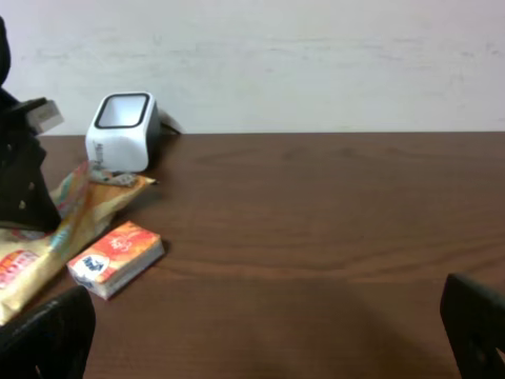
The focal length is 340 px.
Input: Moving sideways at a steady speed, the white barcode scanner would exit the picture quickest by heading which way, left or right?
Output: Left
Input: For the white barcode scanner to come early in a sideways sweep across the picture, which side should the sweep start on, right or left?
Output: Left
